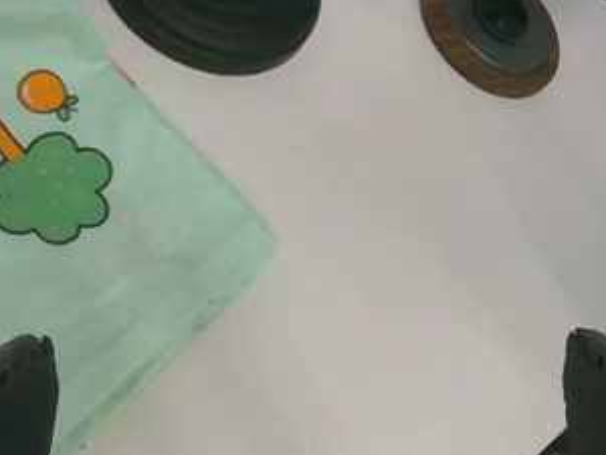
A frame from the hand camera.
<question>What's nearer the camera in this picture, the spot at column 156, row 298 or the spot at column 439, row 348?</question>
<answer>The spot at column 156, row 298.</answer>
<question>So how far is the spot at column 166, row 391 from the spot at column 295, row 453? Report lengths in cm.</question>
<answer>6 cm.</answer>
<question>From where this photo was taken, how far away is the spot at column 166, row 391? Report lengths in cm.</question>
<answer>34 cm.</answer>
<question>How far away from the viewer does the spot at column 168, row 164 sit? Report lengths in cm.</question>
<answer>37 cm.</answer>
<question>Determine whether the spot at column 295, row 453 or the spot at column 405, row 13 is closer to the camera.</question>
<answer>The spot at column 295, row 453.</answer>
